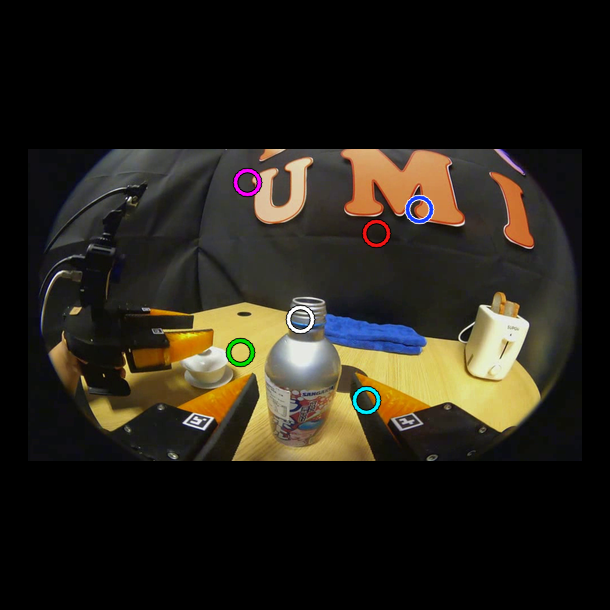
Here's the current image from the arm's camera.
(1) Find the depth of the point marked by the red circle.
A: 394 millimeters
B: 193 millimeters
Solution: A
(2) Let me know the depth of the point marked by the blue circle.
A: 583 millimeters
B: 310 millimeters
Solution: B
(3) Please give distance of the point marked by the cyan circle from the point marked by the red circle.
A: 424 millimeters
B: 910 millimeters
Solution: A
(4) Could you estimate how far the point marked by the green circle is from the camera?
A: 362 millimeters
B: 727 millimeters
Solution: A
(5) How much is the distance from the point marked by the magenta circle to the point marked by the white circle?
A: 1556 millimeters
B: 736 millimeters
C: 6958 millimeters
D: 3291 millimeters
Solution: B
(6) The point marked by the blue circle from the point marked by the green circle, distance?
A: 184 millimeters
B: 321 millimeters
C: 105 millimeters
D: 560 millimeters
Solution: D
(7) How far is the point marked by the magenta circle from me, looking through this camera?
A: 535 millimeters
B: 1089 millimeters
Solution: A
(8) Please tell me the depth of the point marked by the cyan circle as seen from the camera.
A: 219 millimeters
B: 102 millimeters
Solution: B
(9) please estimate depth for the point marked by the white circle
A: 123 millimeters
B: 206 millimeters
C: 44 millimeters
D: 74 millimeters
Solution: A
